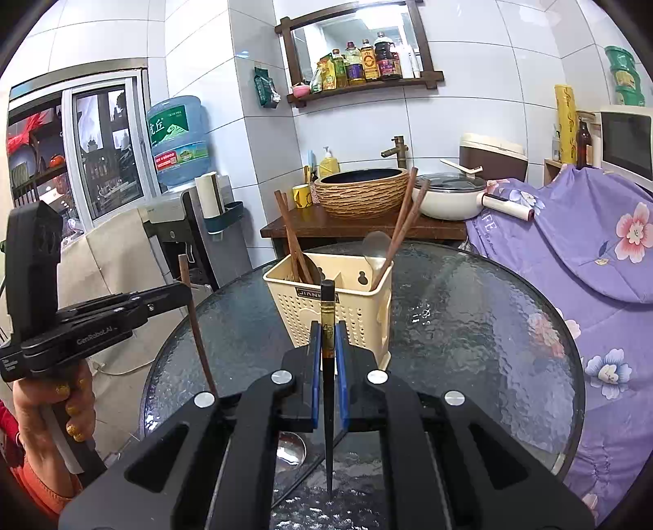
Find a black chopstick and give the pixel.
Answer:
(327, 367)

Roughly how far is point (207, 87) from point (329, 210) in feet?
2.723

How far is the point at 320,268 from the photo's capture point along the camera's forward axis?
33.9cm

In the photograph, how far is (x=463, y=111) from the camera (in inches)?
34.20

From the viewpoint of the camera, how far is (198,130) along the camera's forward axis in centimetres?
87.0

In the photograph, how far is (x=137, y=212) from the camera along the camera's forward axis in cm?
92.7

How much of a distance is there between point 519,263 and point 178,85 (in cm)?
165.5

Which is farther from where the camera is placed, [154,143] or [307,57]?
[307,57]

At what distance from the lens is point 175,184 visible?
0.915 m

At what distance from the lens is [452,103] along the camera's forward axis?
0.871 meters

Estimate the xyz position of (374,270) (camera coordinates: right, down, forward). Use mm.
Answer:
(58, 9, 297)

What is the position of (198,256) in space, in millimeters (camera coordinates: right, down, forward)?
(-533, -29, 954)

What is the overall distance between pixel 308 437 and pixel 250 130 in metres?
1.069

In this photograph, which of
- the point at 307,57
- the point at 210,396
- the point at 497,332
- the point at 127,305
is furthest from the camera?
the point at 307,57

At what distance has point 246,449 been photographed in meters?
0.044

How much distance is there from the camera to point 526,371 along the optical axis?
248 mm

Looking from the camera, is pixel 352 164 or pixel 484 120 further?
pixel 352 164

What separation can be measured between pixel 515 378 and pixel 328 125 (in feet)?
4.211
